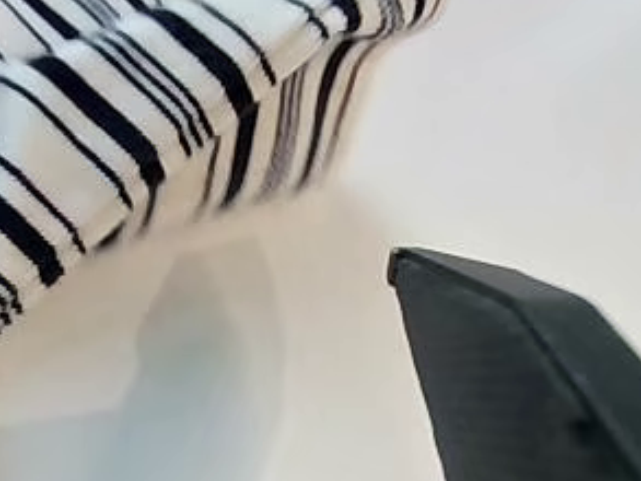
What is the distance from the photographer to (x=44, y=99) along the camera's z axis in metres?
0.096

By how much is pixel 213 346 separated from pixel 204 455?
0.019m

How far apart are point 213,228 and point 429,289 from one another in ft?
0.165

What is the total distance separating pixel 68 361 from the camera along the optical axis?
103 mm

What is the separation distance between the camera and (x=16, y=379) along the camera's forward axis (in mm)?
96

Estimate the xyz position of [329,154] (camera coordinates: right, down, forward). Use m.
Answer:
(0.002, -0.019, 0.151)

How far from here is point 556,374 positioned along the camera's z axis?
6.8cm

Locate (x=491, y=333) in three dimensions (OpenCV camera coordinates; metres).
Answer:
(0.018, 0.010, 0.078)

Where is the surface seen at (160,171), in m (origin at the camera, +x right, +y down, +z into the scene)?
(-0.026, -0.011, 0.106)

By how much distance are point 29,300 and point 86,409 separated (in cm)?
2.0

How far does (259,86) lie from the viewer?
109 millimetres

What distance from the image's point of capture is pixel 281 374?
128 mm

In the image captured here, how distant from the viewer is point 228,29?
0.105 metres

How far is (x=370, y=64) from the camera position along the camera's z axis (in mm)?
147

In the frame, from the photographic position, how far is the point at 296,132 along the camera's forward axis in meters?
0.140

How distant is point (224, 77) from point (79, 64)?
23mm
